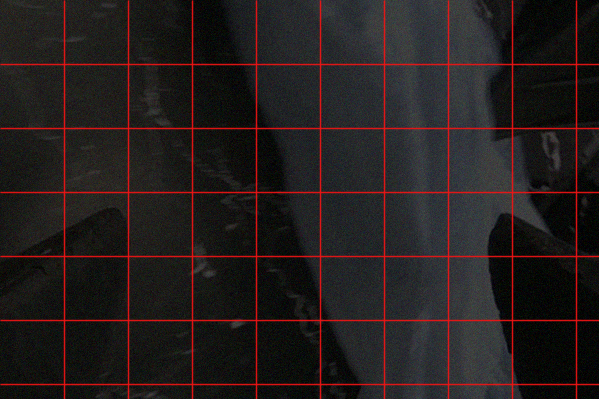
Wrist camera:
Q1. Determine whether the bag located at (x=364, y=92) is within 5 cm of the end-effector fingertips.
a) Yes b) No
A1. b)

